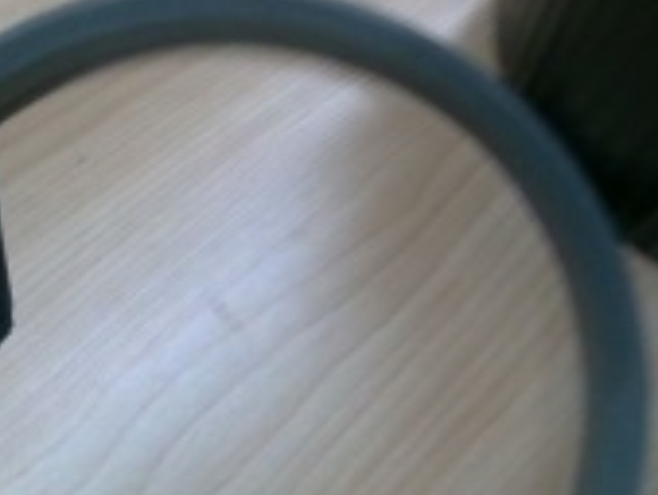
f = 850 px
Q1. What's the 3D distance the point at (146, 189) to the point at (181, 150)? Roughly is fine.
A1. 2 centimeters

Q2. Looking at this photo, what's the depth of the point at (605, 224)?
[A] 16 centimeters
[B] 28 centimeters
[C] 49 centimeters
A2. [B]

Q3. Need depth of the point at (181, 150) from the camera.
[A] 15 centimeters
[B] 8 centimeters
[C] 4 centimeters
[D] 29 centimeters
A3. [D]

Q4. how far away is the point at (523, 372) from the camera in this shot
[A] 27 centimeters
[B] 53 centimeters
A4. [A]

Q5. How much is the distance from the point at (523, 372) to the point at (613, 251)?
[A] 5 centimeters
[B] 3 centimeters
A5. [A]

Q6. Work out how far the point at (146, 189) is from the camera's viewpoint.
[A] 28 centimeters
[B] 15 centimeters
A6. [A]

